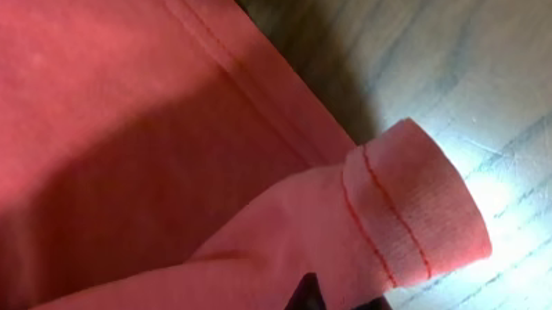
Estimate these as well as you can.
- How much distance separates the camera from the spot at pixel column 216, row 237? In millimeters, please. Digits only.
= 163
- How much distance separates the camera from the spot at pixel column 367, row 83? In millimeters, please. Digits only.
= 157
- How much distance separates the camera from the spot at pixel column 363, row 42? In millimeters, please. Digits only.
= 151
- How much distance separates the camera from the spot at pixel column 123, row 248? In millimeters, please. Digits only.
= 184
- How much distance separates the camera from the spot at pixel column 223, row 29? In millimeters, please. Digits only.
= 149
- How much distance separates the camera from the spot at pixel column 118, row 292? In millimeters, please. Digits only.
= 173
